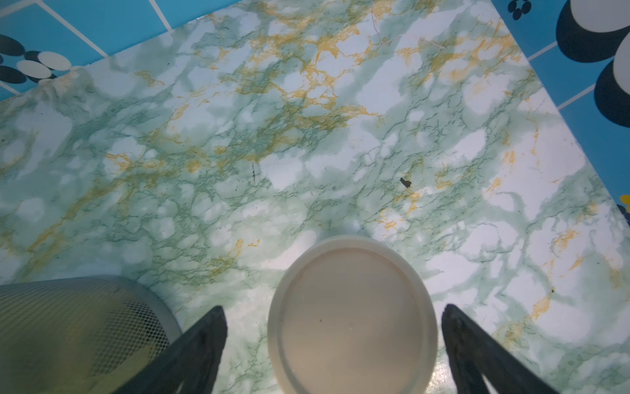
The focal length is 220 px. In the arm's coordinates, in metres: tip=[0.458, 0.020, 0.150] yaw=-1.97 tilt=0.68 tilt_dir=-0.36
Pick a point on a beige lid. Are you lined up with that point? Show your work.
Beige lid: pixel (353, 313)
Spot straight below the gripper: (329, 310)
Gap right in the picture ≈ 0.011 m
Gap up in the picture ≈ -0.001 m
Picture right, in the arm's axes = (cos(yaw), sin(yaw)) = (cos(-1.97), sin(-1.97)) = (-0.389, -0.921)
Picture up, in the arm's axes = (-sin(yaw), cos(yaw)) = (0.921, -0.389)
Move = gap right × picture right + gap up × picture up = 0.011 × (-0.389, -0.921) + (-0.001) × (0.921, -0.389) = (-0.005, -0.010) m
Goal = tip + move = (0.458, 0.020) + (-0.005, -0.010) = (0.453, 0.010) m
Distance to move = √((-0.005)² + (-0.010)²) = 0.011 m
Lined up (within 0.02 m)? 0.011 < 0.02, so yes
